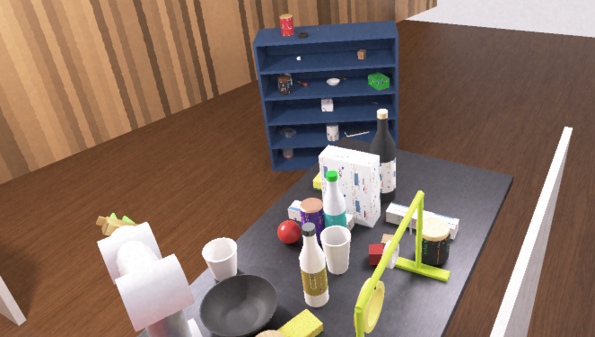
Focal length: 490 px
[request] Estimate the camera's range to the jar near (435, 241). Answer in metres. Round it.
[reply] 1.2
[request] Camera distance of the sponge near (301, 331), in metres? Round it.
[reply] 1.1
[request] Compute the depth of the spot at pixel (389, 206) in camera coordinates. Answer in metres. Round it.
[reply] 1.4
